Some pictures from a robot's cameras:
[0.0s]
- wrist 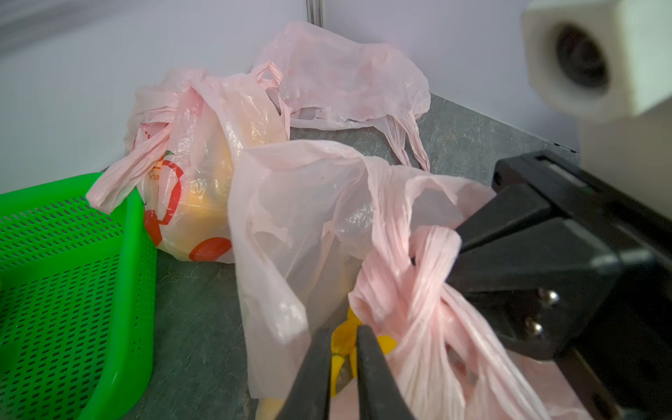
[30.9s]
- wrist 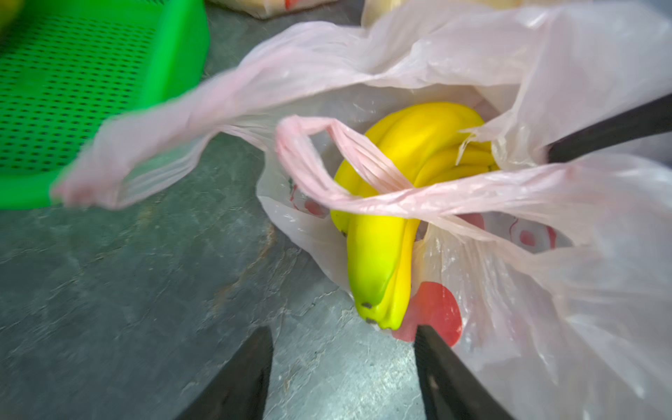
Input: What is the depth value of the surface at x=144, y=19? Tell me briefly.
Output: Its depth is about 262 mm.
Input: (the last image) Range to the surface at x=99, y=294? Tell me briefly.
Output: 195 mm from the camera.
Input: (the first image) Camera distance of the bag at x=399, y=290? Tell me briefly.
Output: 101 mm.
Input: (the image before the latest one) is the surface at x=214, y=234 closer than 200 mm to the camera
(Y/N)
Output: N.
